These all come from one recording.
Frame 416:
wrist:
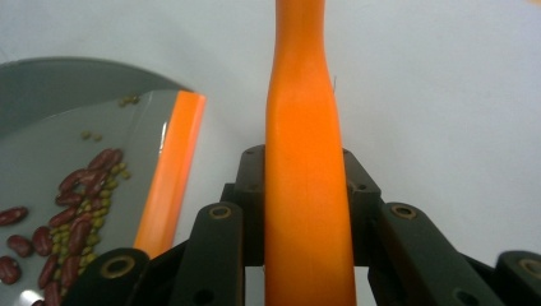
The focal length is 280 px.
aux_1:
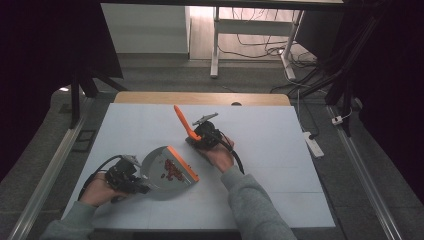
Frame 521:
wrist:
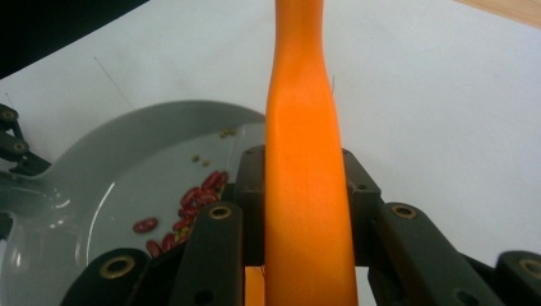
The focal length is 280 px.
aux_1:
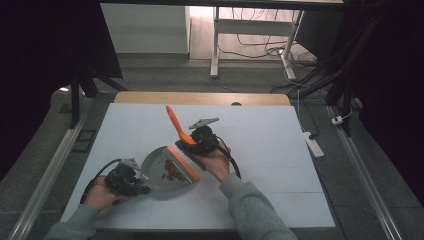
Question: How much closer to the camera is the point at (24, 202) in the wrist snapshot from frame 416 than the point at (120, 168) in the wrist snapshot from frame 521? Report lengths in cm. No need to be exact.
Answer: 6 cm

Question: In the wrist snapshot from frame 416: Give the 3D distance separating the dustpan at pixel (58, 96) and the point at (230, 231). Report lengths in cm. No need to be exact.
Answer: 17 cm

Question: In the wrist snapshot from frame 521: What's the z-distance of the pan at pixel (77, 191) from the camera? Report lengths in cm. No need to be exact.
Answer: 20 cm

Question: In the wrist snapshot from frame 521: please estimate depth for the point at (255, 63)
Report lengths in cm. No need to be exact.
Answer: 26 cm

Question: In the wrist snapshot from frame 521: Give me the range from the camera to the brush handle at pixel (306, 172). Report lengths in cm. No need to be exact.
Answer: 8 cm

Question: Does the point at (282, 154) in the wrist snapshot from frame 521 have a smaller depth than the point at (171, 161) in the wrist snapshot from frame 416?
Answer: yes

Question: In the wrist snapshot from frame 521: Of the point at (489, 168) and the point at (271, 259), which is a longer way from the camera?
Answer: the point at (489, 168)

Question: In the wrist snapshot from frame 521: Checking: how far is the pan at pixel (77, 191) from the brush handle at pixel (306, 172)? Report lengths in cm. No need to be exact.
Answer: 20 cm

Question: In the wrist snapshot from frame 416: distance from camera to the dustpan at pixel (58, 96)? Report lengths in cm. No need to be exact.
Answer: 17 cm

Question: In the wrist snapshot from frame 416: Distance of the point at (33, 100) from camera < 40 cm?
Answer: yes

